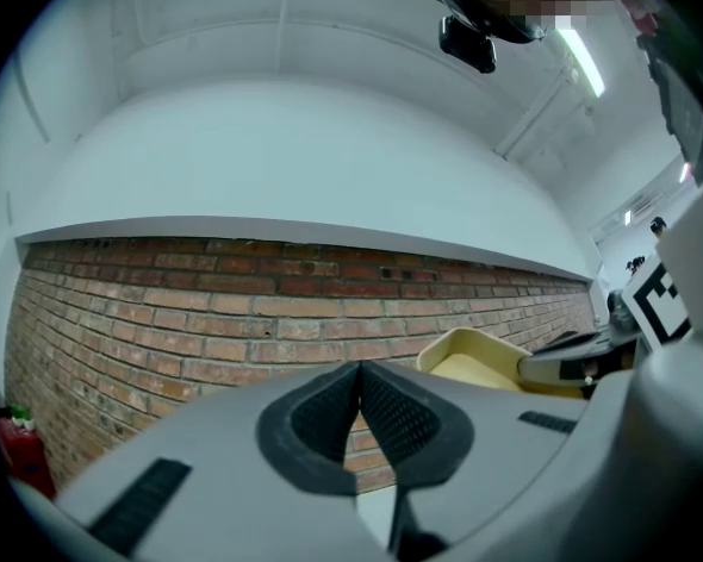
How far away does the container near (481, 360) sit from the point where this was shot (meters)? 0.178 m
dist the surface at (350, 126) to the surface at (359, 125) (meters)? 0.055 m
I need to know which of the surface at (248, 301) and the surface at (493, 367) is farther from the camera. the surface at (248, 301)
